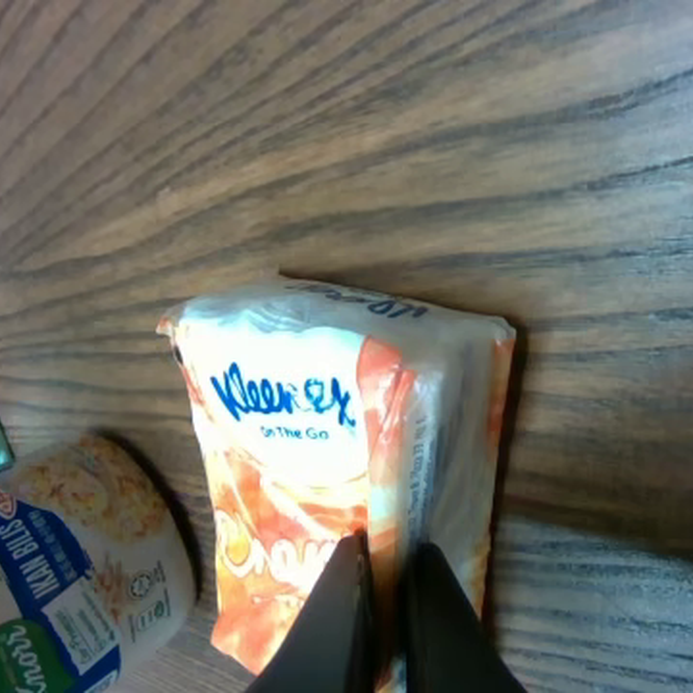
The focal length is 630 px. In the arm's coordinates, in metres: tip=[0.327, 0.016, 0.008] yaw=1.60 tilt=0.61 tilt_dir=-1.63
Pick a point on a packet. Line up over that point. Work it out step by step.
Packet: at (349, 378)
Going straight down, the gripper lands at: (455, 513)
Offset right in the picture: about -0.006 m
Offset up in the picture: about 0.031 m
Picture right, in the arm's axes = (cos(yaw), sin(yaw)) = (cos(1.60), sin(1.60)) = (-0.029, 1.000)
Picture up, in the arm's axes = (-sin(yaw), cos(yaw)) = (-1.000, -0.029)
Move = offset right * picture right + offset up * picture up = -0.006 * (-0.029, 1.000) + 0.031 * (-1.000, -0.029) = (-0.031, -0.007) m
Goal = tip + move = (0.327, 0.016) + (-0.031, -0.007) = (0.296, 0.009) m
Length of the move = sqrt((-0.031)^2 + (-0.007)^2) = 0.032 m
Lined up before moving (within 0.02 m)? 0.032 >= 0.02, so no
